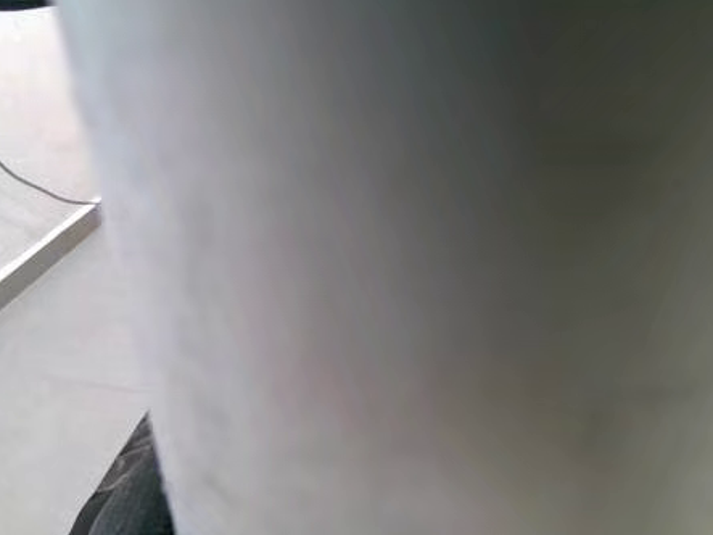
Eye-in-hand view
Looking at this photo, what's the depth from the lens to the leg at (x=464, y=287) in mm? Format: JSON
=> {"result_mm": 46}
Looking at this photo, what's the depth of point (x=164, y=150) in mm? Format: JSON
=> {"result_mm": 49}
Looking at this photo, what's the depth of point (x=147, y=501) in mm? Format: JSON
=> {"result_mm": 65}
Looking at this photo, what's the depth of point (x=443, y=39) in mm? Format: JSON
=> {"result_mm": 41}
